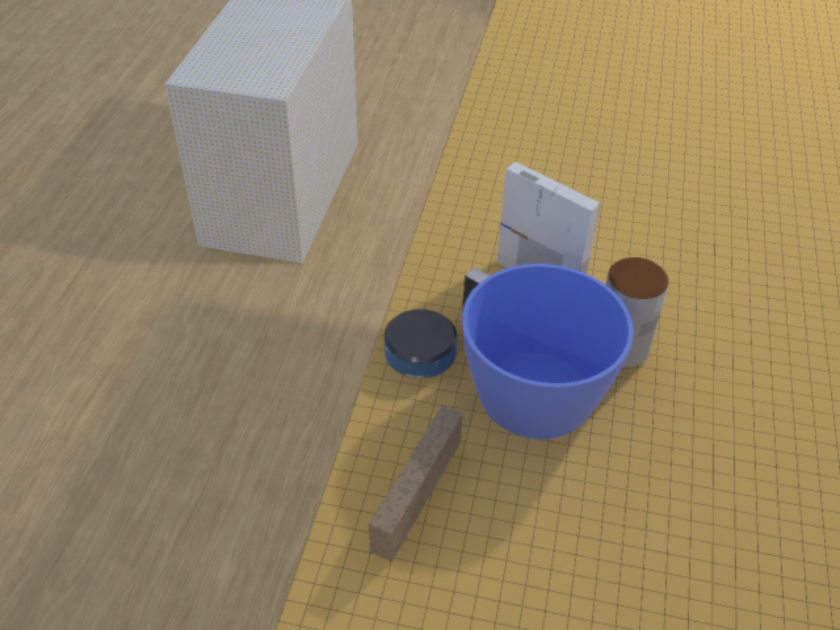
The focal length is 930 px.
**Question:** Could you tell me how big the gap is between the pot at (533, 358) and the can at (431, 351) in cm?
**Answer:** 2.8

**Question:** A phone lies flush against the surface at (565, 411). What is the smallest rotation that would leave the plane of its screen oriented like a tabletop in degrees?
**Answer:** 78

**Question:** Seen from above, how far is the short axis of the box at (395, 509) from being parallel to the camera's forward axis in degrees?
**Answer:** 64

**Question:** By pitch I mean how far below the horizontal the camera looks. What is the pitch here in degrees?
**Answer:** 46

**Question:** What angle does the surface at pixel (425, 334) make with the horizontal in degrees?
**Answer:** 0

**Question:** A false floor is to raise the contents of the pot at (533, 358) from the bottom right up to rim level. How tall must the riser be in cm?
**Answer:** 11.6

